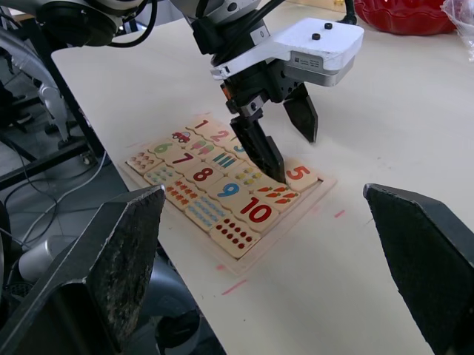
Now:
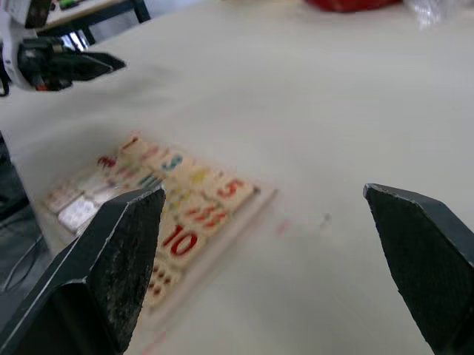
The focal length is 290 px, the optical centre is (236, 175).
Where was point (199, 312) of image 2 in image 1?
[275, 266]
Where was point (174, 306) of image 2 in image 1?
[253, 259]
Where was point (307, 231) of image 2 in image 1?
[363, 218]
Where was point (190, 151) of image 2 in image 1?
hidden
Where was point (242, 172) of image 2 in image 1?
[306, 164]
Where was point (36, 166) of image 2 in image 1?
[115, 132]
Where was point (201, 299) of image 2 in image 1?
[276, 257]
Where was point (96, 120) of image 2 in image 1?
[166, 99]
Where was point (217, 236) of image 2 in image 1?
[287, 211]
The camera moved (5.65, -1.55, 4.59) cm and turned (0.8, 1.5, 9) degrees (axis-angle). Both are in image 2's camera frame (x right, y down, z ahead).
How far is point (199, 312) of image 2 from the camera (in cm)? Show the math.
Same point in image 1: (275, 266)
Lens distortion: small
Corrected for the turn = (275, 266) rotated by (-0.8, -1.5, -9) degrees = (282, 263)
Disparity in x = 282 − 199 = 83 px
Pixels from centre = 282 − 236 = 46 px
Depth = (focal length × move right − pixels from centre × move ahead) ÷ disparity = (290 × 5.65 − 46 × 4.59) ÷ 83 = (1638.5 − 211.14) ÷ 83 = 1427.36 ÷ 83 = 17.2 cm
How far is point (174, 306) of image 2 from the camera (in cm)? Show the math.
Same point in image 1: (253, 259)
Lens distortion: small
Corrected for the turn = (253, 259) rotated by (-0.8, -1.5, -9) degrees = (259, 260)
Disparity in x = 259 − 174 = 85 px
Pixels from centre = 259 − 236 = 23 px
Depth = (focal length × move right − pixels from centre × move ahead) ÷ disparity = (290 × 5.65 − 23 × 4.59) ÷ 85 = (1638.5 − 105.57) ÷ 85 = 1532.93 ÷ 85 = 18.0 cm
